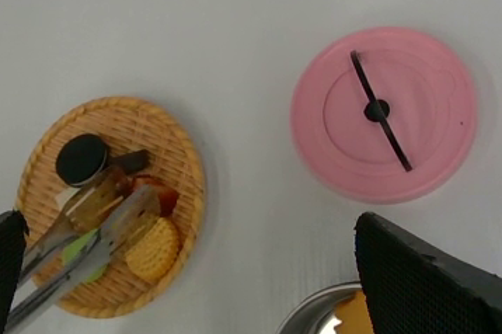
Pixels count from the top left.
The side-to-side move that centers the gripper on the food at (356, 329) is 103 millimeters to the right.
For the fingertips to be even with the food at (356, 329), the arm must advance 51 millimeters.
